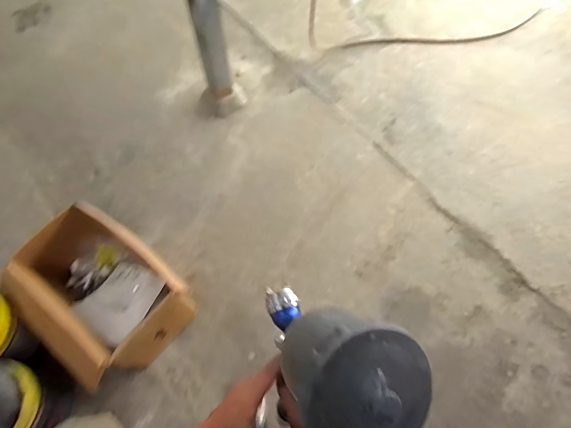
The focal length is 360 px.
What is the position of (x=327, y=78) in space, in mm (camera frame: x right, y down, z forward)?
(231, -738, 1934)

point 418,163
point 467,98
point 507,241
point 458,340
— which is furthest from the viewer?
point 467,98

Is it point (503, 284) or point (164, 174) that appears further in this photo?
point (164, 174)

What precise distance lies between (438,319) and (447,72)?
53.71 inches

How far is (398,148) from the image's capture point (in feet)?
5.710

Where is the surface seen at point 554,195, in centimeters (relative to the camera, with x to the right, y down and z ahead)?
(128.0, -8.7, 166.6)

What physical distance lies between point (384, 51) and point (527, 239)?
127.3cm

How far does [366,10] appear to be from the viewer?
2.177 metres

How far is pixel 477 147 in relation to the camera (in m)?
1.800

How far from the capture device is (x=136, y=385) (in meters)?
1.308

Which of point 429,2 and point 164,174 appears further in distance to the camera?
point 429,2

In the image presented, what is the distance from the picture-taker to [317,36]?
81.53 inches

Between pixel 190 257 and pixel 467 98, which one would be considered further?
pixel 467 98

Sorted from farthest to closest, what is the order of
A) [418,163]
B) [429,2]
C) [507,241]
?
1. [429,2]
2. [418,163]
3. [507,241]

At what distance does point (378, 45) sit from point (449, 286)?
56.54 inches

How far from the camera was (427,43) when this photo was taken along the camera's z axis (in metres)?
2.066

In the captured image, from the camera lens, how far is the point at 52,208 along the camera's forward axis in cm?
160.7

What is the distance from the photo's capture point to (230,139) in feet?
5.927

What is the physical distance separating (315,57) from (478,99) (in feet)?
3.036

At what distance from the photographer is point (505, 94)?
6.218 feet

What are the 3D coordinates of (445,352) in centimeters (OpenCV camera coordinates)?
(62.6, 54.2, 137.8)

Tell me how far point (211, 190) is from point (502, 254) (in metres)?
1.334

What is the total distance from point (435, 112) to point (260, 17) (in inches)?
47.62
